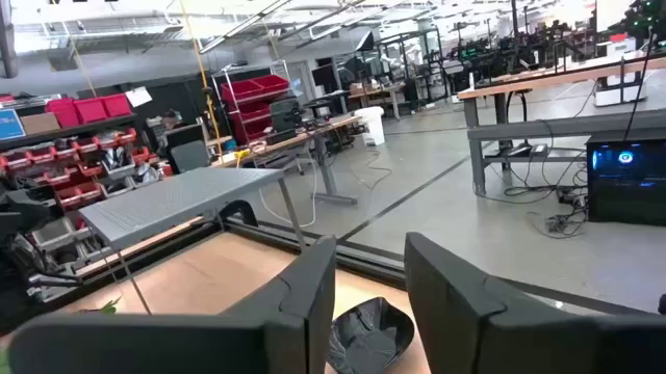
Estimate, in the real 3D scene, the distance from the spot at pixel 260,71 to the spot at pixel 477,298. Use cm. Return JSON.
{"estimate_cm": 520}
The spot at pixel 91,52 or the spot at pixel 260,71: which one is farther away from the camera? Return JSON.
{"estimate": "spot at pixel 260,71"}
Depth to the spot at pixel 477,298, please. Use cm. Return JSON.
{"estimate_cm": 6}
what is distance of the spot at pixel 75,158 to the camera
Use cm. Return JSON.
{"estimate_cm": 184}
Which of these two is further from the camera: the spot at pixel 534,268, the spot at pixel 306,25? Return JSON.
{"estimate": "spot at pixel 306,25"}
